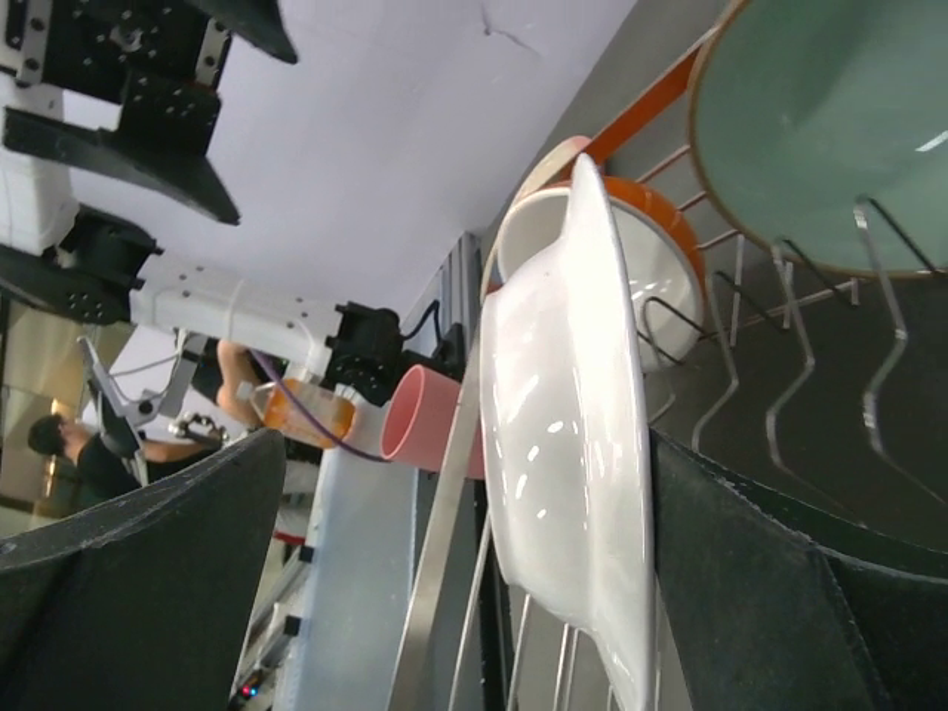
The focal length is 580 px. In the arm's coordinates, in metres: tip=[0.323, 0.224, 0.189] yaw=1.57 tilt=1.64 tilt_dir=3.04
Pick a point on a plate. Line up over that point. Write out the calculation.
Plate: pixel (565, 428)
Spot straight below the gripper: (558, 478)
Gap right in the picture ~ 0.010 m
Gap up in the picture ~ 0.009 m
Picture right, in the arm's axes = (cos(yaw), sin(yaw)) = (cos(1.57), sin(1.57)) = (0.001, 1.000)
Picture up, in the arm's axes = (-sin(yaw), cos(yaw)) = (-1.000, 0.001)
Move = gap right * picture right + gap up * picture up = 0.010 * (0.001, 1.000) + 0.009 * (-1.000, 0.001) = (-0.009, 0.010) m
Goal = tip + move = (0.323, 0.224) + (-0.009, 0.010) = (0.314, 0.234) m
Distance to move = sqrt((-0.009)**2 + 0.010**2) = 0.013 m
Lined up before the move (within 0.02 m)? 0.013 < 0.02, so yes
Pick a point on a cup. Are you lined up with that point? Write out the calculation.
Cup: pixel (419, 418)
Spot straight below the gripper: (558, 478)
Gap right in the picture ~ -0.195 m
Gap up in the picture ~ 0.192 m
Picture right, in the arm's axes = (cos(yaw), sin(yaw)) = (cos(1.57), sin(1.57)) = (0.001, 1.000)
Picture up, in the arm's axes = (-sin(yaw), cos(yaw)) = (-1.000, 0.001)
Move = gap right * picture right + gap up * picture up = -0.195 * (0.001, 1.000) + 0.192 * (-1.000, 0.001) = (-0.192, -0.195) m
Goal = tip + move = (0.323, 0.224) + (-0.192, -0.195) = (0.131, 0.029) m
Distance to move = sqrt((-0.192)**2 + (-0.195)**2) = 0.274 m
Lined up (within 0.02 m)? 0.274 >= 0.02, so no
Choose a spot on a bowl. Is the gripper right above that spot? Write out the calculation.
Bowl: pixel (656, 236)
Spot straight below the gripper: (558, 478)
Gap right in the picture ~ 0.022 m
Gap up in the picture ~ 0.156 m
Picture right, in the arm's axes = (cos(yaw), sin(yaw)) = (cos(1.57), sin(1.57)) = (0.001, 1.000)
Picture up, in the arm's axes = (-sin(yaw), cos(yaw)) = (-1.000, 0.001)
Move = gap right * picture right + gap up * picture up = 0.022 * (0.001, 1.000) + 0.156 * (-1.000, 0.001) = (-0.156, 0.022) m
Goal = tip + move = (0.323, 0.224) + (-0.156, 0.022) = (0.167, 0.246) m
Distance to move = sqrt((-0.156)**2 + 0.022**2) = 0.158 m
Lined up (within 0.02 m)? 0.158 >= 0.02, so no
